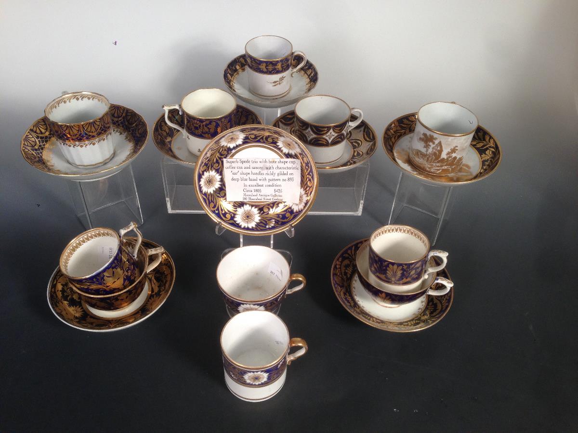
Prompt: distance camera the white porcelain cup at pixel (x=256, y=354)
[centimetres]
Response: around 85.1 cm

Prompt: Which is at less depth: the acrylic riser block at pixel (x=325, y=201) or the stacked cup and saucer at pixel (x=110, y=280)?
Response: the stacked cup and saucer

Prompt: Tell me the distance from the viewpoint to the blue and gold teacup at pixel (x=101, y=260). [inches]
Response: around 34.7 in

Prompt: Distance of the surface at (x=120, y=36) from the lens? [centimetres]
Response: around 111.9 cm

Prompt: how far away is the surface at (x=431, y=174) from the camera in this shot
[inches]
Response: around 36.3 in

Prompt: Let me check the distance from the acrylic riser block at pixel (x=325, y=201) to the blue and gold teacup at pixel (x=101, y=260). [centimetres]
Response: around 30.7 cm

